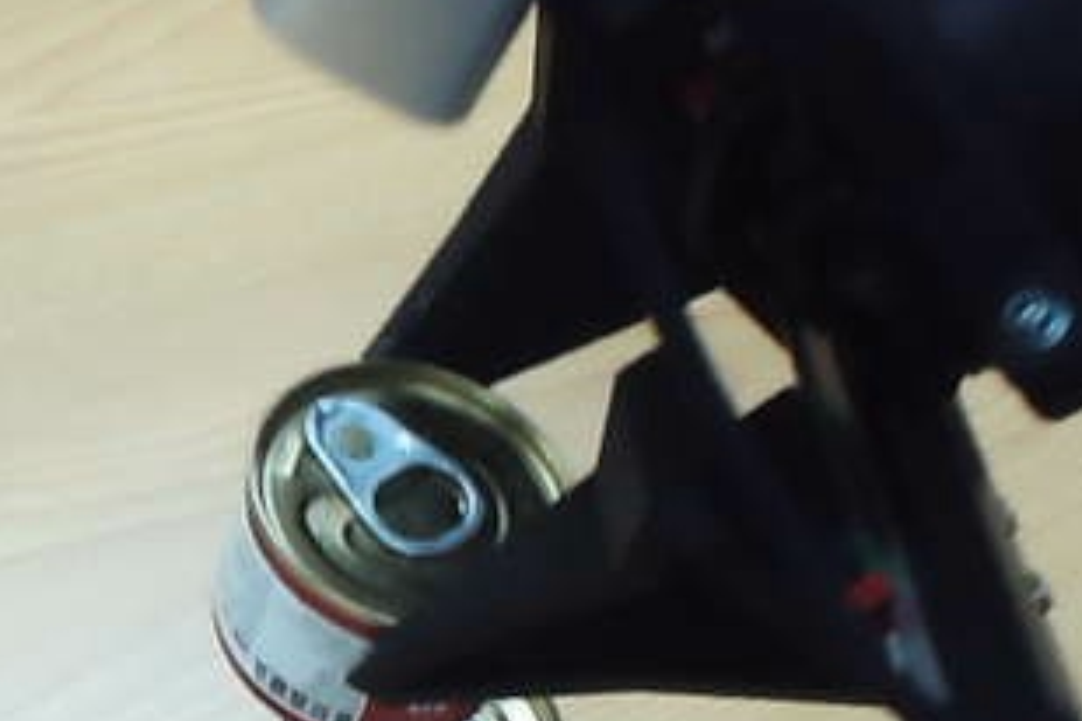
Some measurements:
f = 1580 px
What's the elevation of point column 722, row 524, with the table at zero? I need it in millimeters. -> 158 millimetres
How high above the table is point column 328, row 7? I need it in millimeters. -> 209 millimetres
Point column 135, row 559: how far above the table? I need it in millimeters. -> 0 millimetres
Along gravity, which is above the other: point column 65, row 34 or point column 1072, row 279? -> point column 1072, row 279
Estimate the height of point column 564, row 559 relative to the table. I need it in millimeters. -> 132 millimetres
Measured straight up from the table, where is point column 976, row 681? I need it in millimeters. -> 159 millimetres
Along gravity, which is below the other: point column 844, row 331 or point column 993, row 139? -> point column 844, row 331
